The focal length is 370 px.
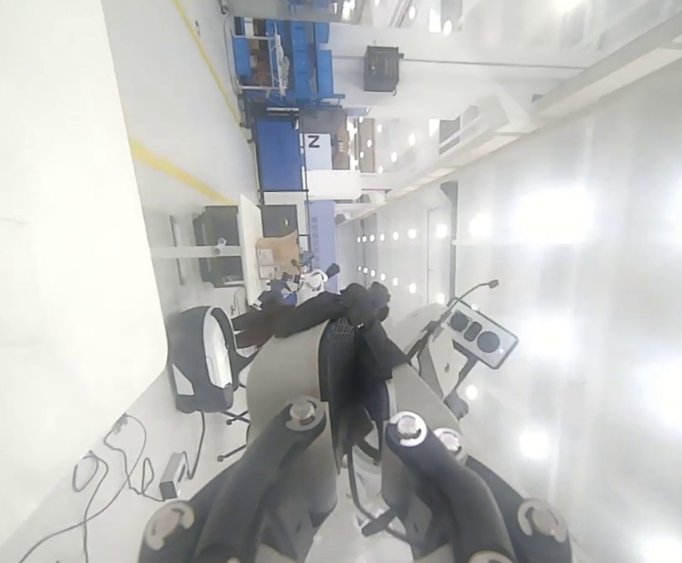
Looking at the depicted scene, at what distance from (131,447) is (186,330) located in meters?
0.76

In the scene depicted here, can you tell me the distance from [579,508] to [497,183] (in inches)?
186.72

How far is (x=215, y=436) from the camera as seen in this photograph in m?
3.29

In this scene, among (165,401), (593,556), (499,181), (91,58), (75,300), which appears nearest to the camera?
(75,300)

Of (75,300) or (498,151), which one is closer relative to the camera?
(75,300)

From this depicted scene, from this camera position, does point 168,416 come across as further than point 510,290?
No

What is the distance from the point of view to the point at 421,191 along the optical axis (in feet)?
24.57

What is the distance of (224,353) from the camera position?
2.56 m

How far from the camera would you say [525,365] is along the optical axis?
4945 mm

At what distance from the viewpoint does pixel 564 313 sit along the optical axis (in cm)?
456.1

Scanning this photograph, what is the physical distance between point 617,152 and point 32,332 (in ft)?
18.20

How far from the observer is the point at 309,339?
0.12 m

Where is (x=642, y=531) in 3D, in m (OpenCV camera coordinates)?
(3.153, 2.602, 3.308)

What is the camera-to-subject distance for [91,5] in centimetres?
57.1

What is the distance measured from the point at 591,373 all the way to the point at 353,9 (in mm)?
6161

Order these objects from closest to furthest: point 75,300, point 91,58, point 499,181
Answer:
point 75,300 → point 91,58 → point 499,181

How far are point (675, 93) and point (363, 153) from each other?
461.9 centimetres

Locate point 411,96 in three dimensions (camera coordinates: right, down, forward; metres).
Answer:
(1.123, -2.758, 6.077)

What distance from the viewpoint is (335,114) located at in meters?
6.56

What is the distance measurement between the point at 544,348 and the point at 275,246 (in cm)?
401.1

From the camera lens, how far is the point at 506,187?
227.87 inches

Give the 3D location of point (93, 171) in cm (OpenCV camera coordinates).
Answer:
(-30.7, -13.0, 50.8)

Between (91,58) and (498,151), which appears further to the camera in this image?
(498,151)
